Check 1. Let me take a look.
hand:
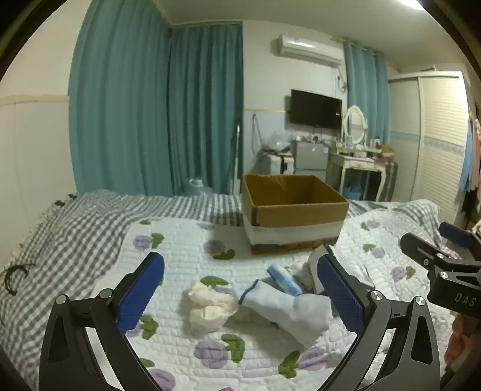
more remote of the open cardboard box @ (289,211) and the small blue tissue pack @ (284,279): the open cardboard box
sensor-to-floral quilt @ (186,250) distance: 14.1 inches
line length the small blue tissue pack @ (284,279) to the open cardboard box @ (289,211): 4.9 inches
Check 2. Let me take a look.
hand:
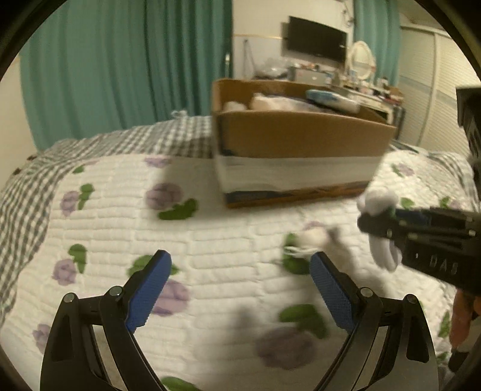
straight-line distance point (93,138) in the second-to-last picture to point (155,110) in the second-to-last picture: 37.9 inches
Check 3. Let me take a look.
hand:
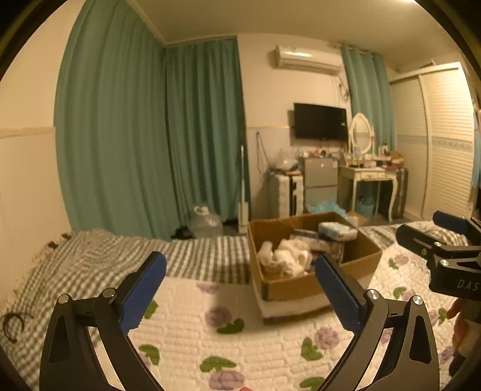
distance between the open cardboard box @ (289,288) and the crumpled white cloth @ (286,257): 3.0 inches
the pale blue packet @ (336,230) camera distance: 12.1 inches
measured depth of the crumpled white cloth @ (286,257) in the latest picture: 11.5 inches
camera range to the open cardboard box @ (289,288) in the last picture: 8.8 inches
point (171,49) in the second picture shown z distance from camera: 52.3 inches
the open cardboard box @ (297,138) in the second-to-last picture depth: 5.9 inches
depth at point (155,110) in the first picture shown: 61.1 inches
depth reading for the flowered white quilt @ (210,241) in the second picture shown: 7.1 inches
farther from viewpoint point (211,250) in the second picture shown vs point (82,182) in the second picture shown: point (82,182) in the second picture shown
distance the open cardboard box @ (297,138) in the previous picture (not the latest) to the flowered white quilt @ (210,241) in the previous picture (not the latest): 5.0 inches
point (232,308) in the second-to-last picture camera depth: 5.5 inches
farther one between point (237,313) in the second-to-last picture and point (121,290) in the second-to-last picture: point (237,313) in the second-to-last picture
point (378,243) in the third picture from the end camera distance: 14.7 inches
